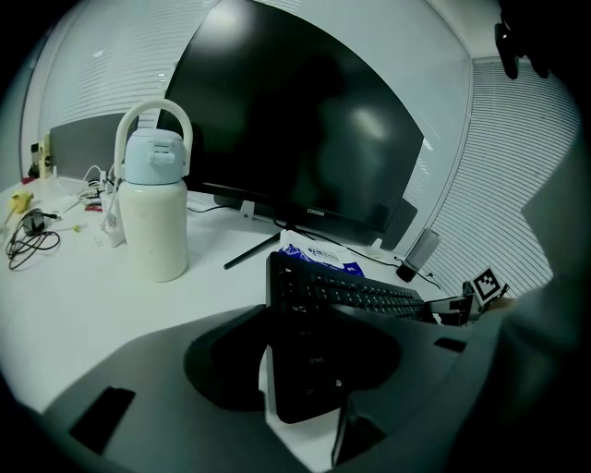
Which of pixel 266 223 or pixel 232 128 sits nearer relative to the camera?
pixel 232 128

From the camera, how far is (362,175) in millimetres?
288

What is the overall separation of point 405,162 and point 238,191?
45.8 centimetres

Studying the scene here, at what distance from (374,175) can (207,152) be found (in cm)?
35.5

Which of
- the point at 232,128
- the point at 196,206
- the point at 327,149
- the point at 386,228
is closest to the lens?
the point at 232,128

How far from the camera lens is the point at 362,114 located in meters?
0.212

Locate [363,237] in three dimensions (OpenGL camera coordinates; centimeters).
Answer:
(28.7, -0.6, -54.5)

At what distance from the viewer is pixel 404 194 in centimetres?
53.6

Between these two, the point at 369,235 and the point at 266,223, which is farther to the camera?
the point at 369,235

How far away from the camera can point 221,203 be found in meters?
0.383

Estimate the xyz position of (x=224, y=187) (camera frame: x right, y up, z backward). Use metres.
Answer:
(-0.111, 0.079, -0.202)

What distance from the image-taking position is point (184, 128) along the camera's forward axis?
113 millimetres

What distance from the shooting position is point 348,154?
9.90 inches

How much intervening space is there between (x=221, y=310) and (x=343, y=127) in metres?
0.365

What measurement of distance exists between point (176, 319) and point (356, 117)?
1.427 ft

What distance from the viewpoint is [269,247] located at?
1.025ft

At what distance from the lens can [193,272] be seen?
0.601 feet
